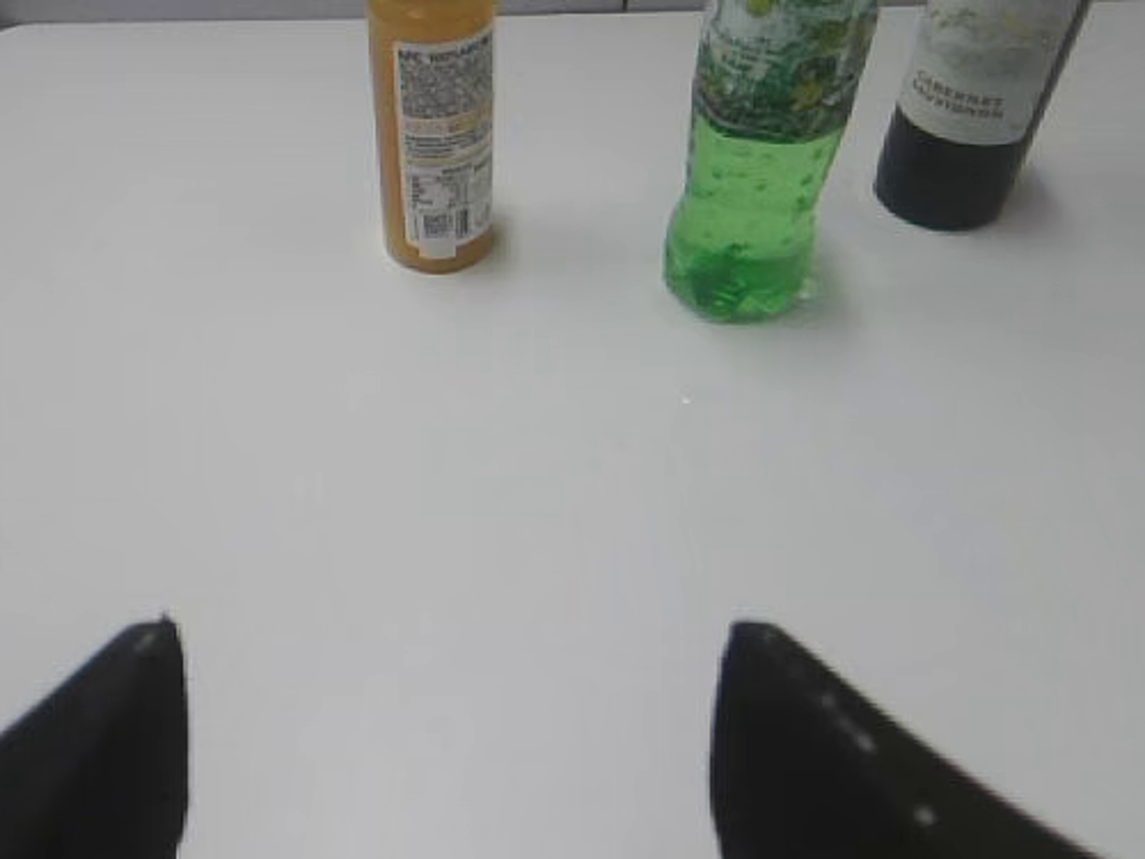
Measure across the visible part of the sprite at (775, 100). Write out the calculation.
Real size ≈ 5.8 cm
Edge pixels: (692, 87), (850, 113)
Size in the image = √((850 − 692)² + (113 − 87)²) = 160 px
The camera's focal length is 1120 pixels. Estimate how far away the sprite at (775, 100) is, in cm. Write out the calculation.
Depth = focal length × real size ÷ size in the image = 1120 × 5.8 ÷ 160 = 40.6 cm
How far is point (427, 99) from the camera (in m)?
0.451
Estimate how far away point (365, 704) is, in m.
0.374
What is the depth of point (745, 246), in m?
0.460
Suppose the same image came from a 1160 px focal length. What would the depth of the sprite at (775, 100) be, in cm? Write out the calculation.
Depth = focal length × real size ÷ size in the image = 1160 × 5.8 ÷ 160 = 42.0 cm
